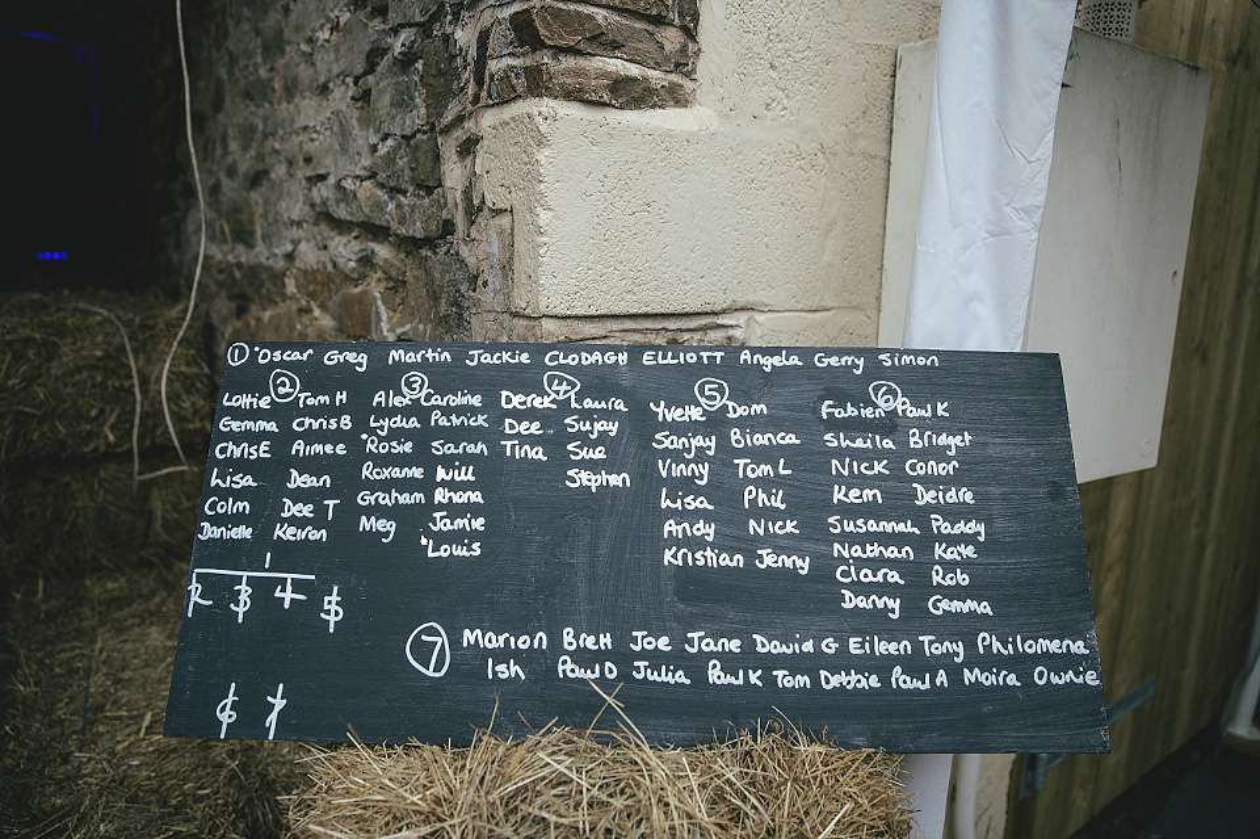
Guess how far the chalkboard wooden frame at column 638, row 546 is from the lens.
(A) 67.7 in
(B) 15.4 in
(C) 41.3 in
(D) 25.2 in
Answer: C
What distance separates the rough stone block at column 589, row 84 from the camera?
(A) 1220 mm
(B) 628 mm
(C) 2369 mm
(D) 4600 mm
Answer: A
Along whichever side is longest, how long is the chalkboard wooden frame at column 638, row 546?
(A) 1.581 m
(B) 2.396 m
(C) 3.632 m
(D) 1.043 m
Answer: D
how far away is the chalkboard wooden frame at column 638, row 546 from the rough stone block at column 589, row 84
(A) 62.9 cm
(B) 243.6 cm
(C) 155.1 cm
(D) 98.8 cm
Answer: A
